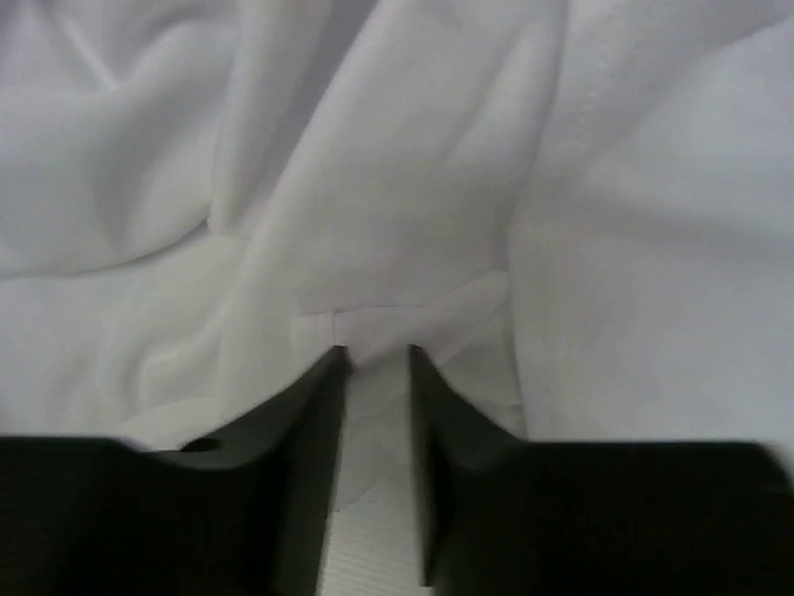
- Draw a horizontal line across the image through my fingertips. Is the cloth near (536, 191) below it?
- no
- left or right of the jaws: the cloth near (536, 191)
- right
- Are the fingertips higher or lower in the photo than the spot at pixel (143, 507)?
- higher
